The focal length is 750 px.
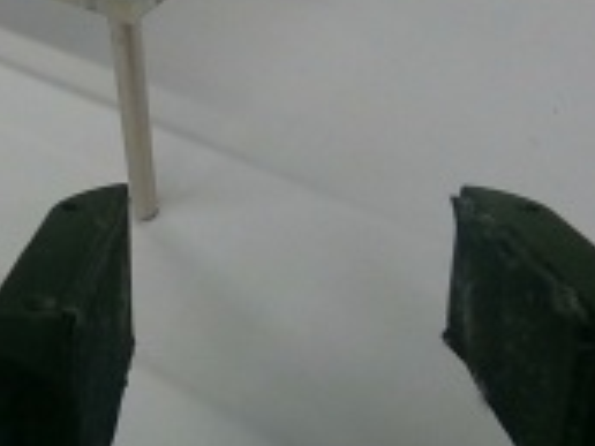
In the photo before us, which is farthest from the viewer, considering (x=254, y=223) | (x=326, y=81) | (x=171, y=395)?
(x=326, y=81)

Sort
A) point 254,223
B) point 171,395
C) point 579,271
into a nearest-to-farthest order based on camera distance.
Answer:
1. point 579,271
2. point 171,395
3. point 254,223

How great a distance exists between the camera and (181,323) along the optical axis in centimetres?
15.7

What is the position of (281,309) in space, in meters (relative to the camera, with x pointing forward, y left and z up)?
(0.157, 0.004, -0.018)

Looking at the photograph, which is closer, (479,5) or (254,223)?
(254,223)

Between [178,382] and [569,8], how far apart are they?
13.8 cm

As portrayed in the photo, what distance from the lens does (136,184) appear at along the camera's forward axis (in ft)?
0.538

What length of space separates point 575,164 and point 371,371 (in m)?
0.068

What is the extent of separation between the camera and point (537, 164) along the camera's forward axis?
0.173 m

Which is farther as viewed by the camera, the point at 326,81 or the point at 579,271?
the point at 326,81

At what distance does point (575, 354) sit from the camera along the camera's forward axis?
0.240 feet

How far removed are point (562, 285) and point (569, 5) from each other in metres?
0.147

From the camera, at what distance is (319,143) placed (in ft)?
0.594

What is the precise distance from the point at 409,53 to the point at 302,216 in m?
0.057

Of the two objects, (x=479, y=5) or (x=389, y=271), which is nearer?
(x=389, y=271)

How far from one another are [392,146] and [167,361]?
7.2 cm

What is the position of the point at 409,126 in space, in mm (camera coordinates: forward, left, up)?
(182, -26, 23)

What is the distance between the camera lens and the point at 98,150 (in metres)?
0.185

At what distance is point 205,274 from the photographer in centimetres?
16.3

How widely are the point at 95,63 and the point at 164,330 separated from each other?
86 mm

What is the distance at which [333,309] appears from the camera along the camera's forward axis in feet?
0.512

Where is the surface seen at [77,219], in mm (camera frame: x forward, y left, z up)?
(88, 26, 0)

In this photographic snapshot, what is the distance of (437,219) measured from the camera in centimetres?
16.7
